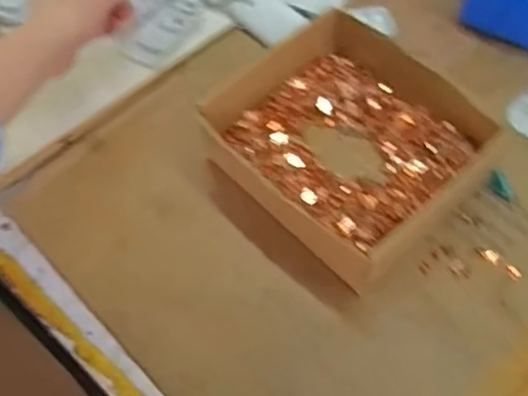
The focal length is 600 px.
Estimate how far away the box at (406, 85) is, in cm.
54.4
